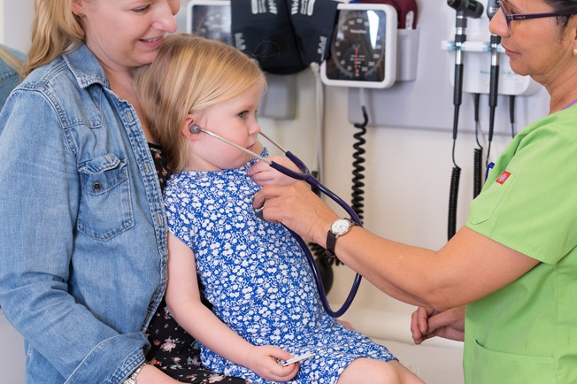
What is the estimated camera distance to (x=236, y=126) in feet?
4.61

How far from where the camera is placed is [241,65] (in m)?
1.44

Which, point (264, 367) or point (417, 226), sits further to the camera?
point (417, 226)

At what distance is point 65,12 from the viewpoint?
51.6 inches

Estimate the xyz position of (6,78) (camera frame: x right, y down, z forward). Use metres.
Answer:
(-0.53, -0.22, 1.50)

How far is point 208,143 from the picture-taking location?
55.4 inches

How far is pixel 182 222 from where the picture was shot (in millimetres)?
1354

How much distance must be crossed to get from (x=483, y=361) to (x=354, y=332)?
0.90ft

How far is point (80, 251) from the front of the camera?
1.29 metres

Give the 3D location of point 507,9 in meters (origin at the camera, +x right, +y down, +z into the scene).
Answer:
(0.35, -0.29, 1.20)

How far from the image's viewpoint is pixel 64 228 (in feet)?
4.07

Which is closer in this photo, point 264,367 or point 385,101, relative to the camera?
point 264,367

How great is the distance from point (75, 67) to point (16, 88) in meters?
0.11

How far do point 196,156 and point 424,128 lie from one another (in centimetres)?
77

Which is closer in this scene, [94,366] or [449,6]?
[94,366]

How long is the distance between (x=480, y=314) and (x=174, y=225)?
1.77 ft

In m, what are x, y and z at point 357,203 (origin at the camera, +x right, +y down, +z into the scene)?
(0.18, 0.03, 2.03)

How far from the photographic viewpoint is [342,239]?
128 centimetres

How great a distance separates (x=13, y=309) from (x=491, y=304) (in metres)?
0.75

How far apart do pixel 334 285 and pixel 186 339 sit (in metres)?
0.85

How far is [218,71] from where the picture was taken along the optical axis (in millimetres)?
1410
